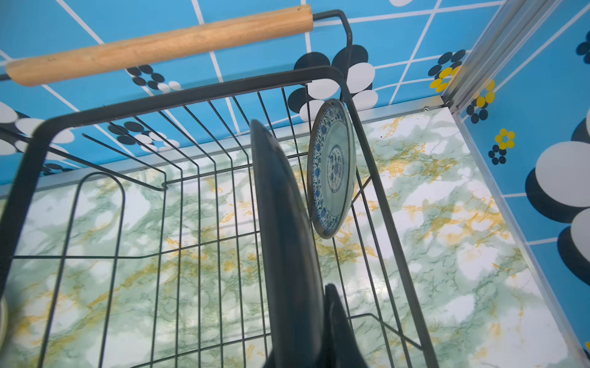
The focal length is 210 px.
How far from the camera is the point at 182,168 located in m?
0.350

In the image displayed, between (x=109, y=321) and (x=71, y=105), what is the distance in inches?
11.14

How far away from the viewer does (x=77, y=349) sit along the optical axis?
0.875 feet

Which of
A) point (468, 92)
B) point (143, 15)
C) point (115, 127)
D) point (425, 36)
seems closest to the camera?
point (143, 15)

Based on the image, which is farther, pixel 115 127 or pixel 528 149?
pixel 115 127

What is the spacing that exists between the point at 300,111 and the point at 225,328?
328 millimetres

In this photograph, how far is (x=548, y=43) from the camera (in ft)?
0.864

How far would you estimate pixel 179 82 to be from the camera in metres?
0.290

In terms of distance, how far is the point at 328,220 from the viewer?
0.242m

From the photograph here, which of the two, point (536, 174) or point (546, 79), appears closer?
point (546, 79)

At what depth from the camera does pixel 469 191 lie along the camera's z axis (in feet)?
1.038

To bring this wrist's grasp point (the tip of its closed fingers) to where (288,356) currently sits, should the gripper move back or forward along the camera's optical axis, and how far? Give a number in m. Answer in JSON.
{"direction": "back", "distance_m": 0.046}

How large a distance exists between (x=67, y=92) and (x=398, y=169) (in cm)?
47.8

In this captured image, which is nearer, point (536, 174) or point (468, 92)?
point (536, 174)

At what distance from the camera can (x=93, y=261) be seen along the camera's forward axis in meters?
0.304

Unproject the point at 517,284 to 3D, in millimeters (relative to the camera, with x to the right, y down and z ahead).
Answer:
(279, 129, 272)

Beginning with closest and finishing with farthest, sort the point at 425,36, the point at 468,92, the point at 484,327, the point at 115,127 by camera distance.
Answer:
1. the point at 484,327
2. the point at 425,36
3. the point at 115,127
4. the point at 468,92

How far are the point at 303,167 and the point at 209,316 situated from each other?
0.776 feet

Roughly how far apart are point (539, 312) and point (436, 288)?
0.409ft

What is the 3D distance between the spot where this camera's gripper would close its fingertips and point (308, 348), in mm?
48

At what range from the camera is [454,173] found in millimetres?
328

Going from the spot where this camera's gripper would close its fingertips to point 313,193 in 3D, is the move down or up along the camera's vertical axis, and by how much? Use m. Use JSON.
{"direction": "up", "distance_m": 0.032}

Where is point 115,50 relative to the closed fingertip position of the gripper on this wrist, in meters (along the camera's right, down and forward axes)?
(-0.154, -0.148, 0.069)

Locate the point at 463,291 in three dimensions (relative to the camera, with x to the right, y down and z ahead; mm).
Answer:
(206, 137, 271)

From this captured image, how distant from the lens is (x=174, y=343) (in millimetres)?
263

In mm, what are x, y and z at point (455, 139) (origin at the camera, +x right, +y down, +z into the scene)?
(250, -64, 348)

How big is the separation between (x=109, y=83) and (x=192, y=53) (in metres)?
0.198
